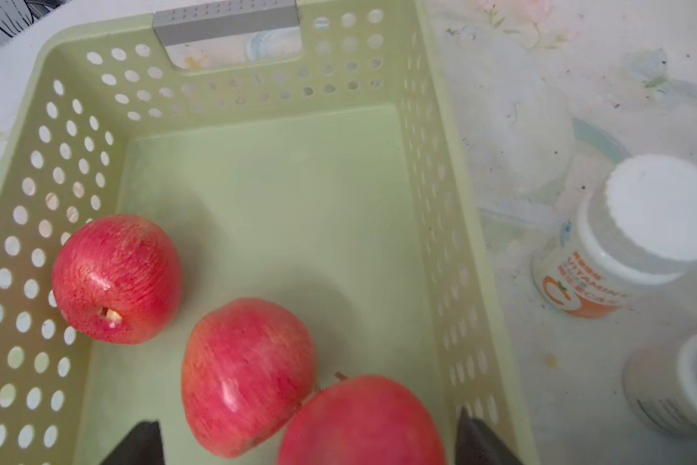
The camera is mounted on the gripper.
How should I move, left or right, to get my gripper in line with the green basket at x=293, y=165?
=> Left
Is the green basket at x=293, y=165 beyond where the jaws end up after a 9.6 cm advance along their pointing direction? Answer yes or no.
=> Yes
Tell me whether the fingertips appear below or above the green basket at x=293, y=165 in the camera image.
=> Below
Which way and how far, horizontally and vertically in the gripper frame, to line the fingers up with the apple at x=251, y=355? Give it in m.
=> 0.025 m left; 0.047 m down
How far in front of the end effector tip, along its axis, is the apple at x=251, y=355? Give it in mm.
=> About 68 mm
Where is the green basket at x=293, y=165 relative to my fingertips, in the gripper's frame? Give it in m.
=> 0.013 m left; 0.021 m down; 0.193 m forward
